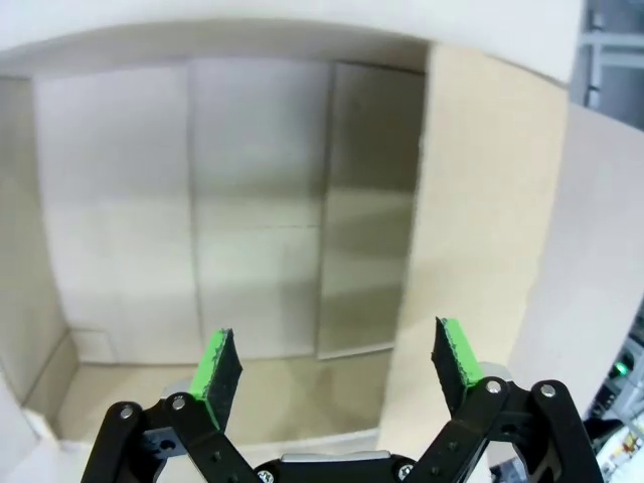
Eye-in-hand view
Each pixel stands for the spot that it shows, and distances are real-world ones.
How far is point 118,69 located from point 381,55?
The real-world distance between point 118,69 and point 381,55 is approximately 174 millimeters.
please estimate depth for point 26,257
Seen from the camera, point 26,257 lies at a depth of 199 millimeters.
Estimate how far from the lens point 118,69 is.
The distance between the camera and point 118,69 comes out to 202 millimeters.
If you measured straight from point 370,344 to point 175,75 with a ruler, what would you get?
Measured in 3D, the distance from point 370,344 to point 175,75 is 271 millimeters.
